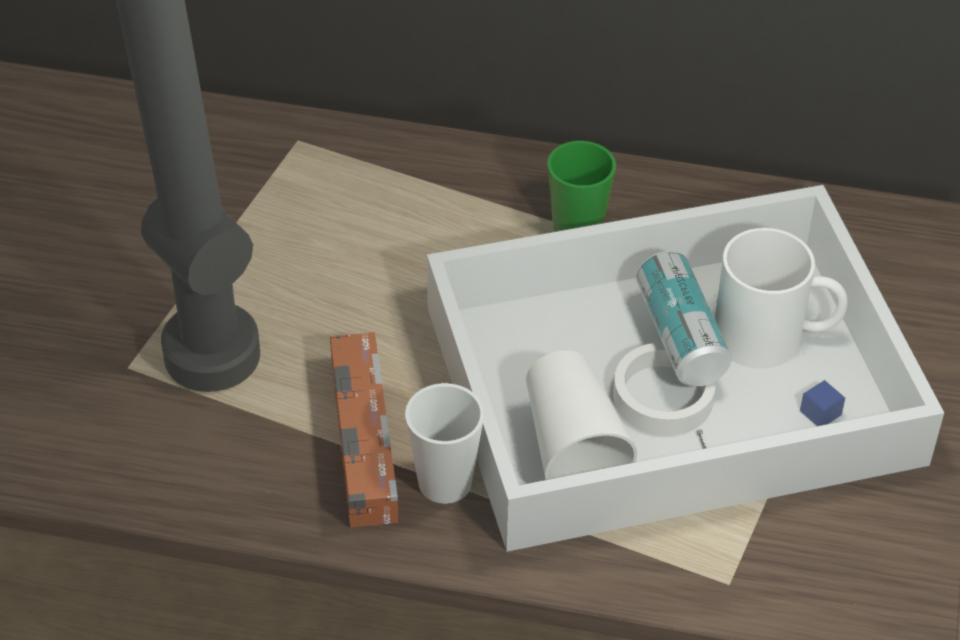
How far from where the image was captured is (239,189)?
2.098m

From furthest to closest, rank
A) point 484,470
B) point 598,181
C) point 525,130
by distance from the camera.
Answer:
1. point 525,130
2. point 598,181
3. point 484,470

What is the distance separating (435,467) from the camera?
1781 millimetres

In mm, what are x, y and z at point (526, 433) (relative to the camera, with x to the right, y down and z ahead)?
(43, 105, 1879)

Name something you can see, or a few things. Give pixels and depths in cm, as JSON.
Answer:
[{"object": "cup", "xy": [574, 418], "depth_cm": 178.7}]

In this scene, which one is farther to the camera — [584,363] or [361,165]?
[361,165]

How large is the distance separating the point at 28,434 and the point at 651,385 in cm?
58.1

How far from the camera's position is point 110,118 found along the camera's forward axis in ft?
7.118

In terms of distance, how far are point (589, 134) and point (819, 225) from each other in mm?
521

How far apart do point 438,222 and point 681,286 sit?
0.292 m

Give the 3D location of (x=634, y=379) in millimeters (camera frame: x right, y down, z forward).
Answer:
(146, 56, 1925)

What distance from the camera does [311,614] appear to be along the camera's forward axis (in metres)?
2.680

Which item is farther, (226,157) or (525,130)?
(525,130)

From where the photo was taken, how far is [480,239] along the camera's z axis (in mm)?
2052

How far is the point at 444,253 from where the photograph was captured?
76.13 inches

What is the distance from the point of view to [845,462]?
1824 millimetres

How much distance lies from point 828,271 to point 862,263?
0.069 m

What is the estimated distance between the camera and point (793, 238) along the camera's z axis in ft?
6.259
